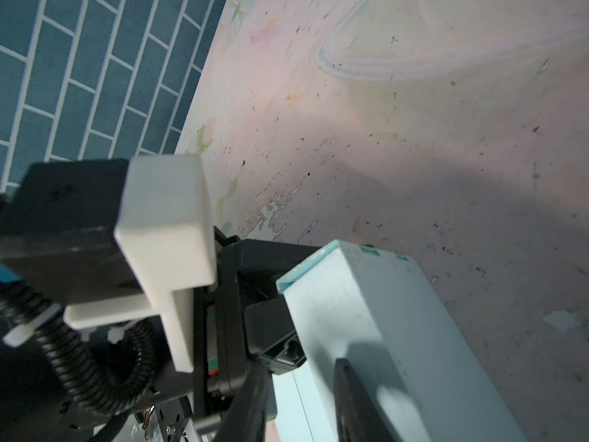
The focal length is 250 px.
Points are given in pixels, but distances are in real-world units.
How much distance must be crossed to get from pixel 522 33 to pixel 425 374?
20.5 centimetres

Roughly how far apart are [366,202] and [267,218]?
0.406 ft

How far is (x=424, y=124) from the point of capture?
192 mm

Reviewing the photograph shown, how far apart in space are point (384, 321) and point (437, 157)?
5.45 inches

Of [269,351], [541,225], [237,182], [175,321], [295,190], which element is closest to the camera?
[175,321]

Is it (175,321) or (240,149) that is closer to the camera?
(175,321)

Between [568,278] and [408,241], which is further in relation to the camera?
[408,241]

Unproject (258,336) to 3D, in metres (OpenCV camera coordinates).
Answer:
(-0.016, 0.049, 0.111)

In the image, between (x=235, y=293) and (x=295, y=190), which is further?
(x=295, y=190)

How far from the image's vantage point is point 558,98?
0.144 meters

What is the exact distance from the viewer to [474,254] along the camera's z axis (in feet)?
0.512

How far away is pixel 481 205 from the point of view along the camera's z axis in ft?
0.520

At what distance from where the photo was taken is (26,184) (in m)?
0.065

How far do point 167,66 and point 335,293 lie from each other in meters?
0.574

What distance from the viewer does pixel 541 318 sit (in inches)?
5.16

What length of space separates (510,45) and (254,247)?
0.205 meters

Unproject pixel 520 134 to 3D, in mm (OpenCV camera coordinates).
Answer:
(138, -50, 153)

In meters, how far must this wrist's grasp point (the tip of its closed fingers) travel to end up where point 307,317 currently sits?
0.020

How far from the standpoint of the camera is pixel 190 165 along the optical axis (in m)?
0.077

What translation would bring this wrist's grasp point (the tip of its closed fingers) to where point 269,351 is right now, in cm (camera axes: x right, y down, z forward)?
(-1.2, 0.4, 2.4)

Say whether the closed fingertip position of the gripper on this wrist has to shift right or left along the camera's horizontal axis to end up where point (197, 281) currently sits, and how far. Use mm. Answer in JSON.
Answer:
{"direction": "left", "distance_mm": 30}

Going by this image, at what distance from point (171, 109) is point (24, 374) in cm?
53.6

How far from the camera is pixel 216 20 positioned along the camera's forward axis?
522 millimetres

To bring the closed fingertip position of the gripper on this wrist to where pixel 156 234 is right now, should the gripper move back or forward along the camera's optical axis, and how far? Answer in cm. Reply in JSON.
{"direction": "back", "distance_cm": 2.9}

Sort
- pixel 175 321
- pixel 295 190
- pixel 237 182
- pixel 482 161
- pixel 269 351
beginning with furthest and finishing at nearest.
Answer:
pixel 237 182
pixel 295 190
pixel 482 161
pixel 269 351
pixel 175 321

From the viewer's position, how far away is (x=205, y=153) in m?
0.423

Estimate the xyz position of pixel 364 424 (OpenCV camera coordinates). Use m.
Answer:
(0.018, 0.049, 0.062)
